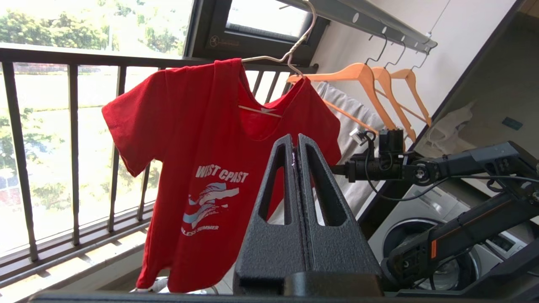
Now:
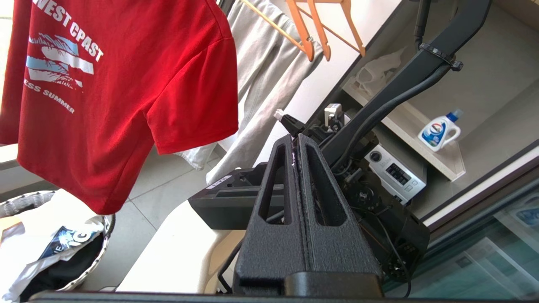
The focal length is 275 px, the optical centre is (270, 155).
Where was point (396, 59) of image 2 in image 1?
[466, 113]
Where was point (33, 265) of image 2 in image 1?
out of view
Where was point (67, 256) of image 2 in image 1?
out of view
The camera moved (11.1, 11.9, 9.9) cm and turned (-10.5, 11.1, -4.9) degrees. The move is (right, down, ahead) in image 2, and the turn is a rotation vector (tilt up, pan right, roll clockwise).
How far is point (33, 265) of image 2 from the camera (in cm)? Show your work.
In image 1: out of view, so can't triangulate
Depth by eye ≈ 79.0 cm
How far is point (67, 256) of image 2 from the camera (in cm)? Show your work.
In image 1: out of view, so can't triangulate
Depth by eye ≈ 85.9 cm
